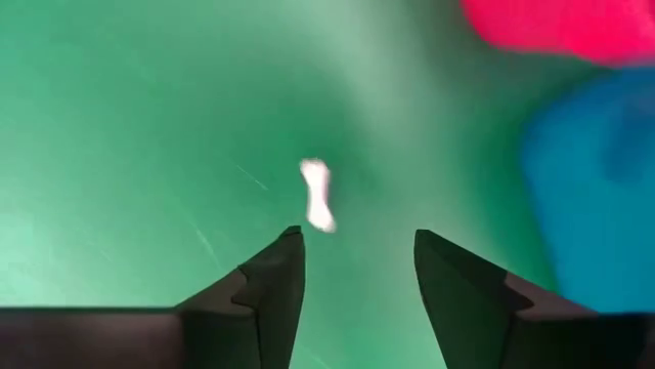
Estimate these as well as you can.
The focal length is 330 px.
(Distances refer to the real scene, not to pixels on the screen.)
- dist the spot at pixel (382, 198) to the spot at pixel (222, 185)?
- 2.9 inches
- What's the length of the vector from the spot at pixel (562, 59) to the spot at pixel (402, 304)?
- 5.2 inches
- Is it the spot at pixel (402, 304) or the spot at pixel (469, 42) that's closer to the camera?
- the spot at pixel (469, 42)
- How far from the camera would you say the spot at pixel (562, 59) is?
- 5.5 inches
